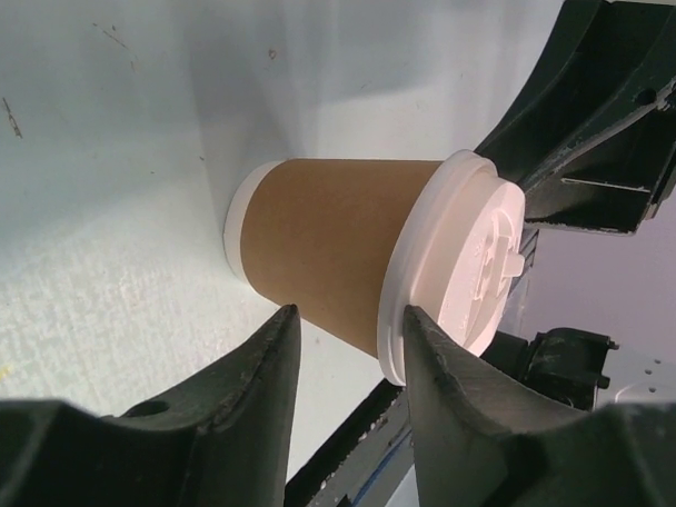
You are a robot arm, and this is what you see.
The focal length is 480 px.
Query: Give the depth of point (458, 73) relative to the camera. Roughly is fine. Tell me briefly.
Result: About 0.37 m.
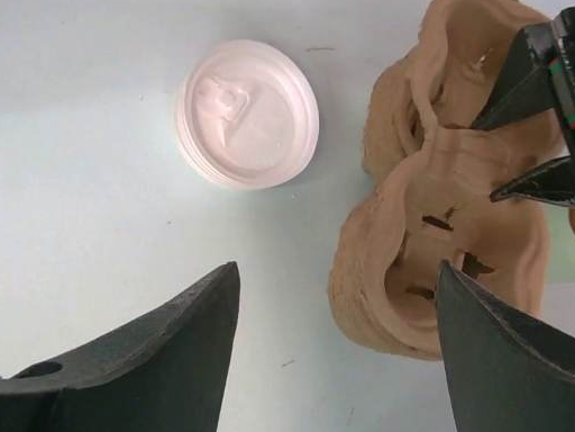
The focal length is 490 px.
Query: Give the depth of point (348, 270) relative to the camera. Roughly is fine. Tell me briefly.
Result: About 0.25 m.
